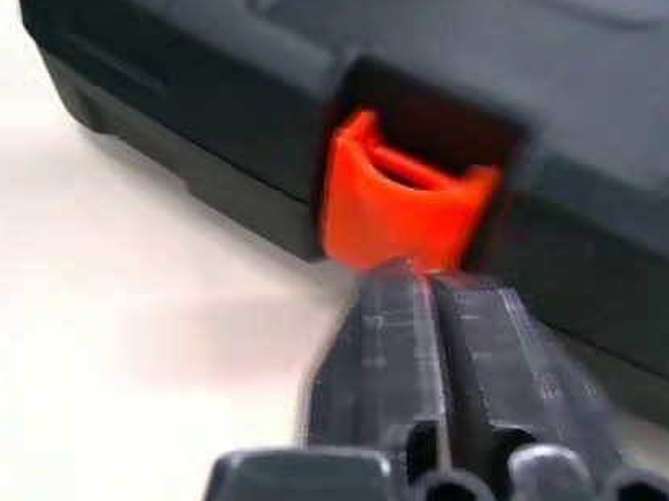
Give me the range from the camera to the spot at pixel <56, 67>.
16.8 cm
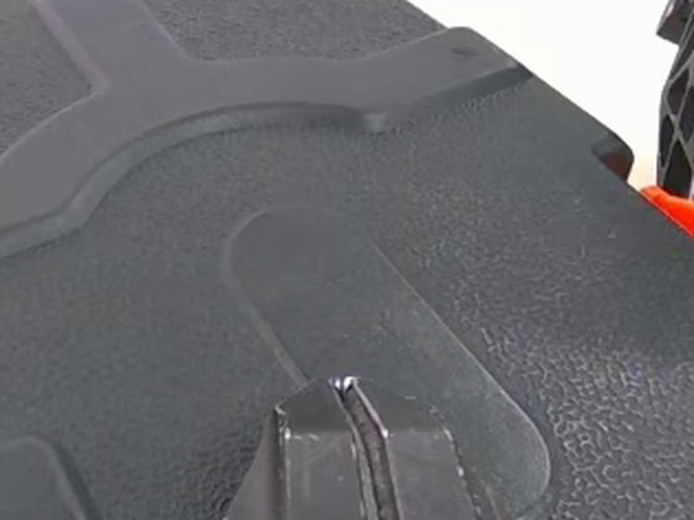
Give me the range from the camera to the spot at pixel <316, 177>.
16.6 cm
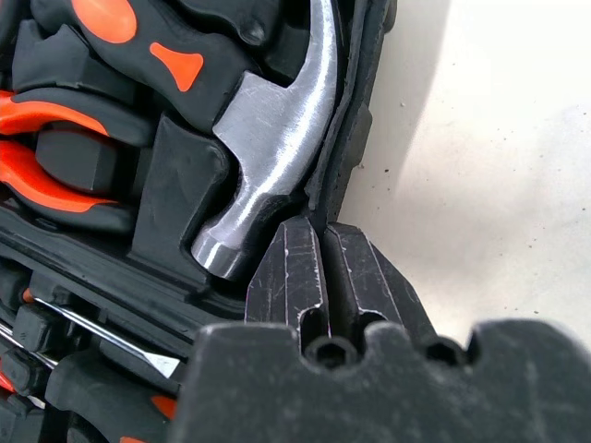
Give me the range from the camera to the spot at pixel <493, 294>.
11.3 cm
